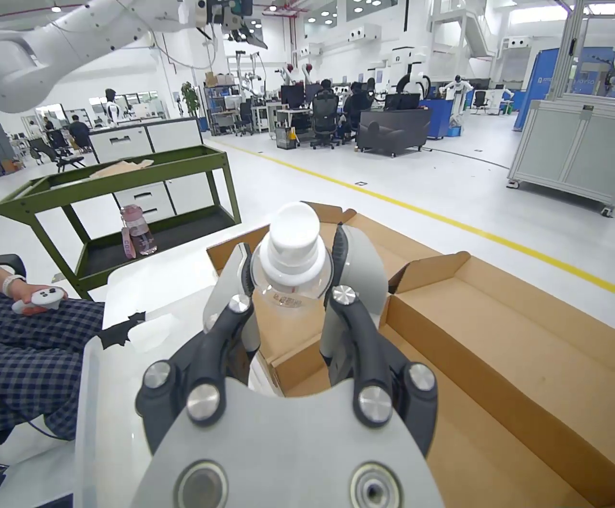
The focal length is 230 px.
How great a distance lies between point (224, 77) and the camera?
239.49 inches

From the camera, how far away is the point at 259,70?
21.601 ft

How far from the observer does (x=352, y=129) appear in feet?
15.611

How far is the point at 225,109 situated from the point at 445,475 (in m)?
7.489

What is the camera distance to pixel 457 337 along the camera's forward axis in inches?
11.31

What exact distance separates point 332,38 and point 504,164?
233.74 inches

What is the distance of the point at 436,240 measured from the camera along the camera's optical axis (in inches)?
63.75

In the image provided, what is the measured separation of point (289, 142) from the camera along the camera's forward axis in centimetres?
485.0

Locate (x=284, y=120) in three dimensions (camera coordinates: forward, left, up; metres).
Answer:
(5.018, 0.317, 2.766)

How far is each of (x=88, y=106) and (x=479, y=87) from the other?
10565 mm

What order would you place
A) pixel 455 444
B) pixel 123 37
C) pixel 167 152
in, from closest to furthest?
1. pixel 455 444
2. pixel 123 37
3. pixel 167 152

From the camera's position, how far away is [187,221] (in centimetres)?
121.6

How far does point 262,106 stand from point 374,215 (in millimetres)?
5506

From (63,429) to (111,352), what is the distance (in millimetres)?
385

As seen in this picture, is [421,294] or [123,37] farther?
[123,37]

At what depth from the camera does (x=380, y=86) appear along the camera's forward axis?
4098mm

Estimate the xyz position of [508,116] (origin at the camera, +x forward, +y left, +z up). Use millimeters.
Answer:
(6248, -6284, 3860)

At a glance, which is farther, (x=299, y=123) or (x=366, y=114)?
(x=299, y=123)

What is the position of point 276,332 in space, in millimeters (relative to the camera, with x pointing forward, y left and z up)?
(399, 39, -152)

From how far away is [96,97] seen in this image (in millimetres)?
5397

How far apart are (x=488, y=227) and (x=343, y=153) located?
2.902 metres

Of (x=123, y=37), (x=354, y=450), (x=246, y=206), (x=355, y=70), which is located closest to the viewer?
(x=354, y=450)
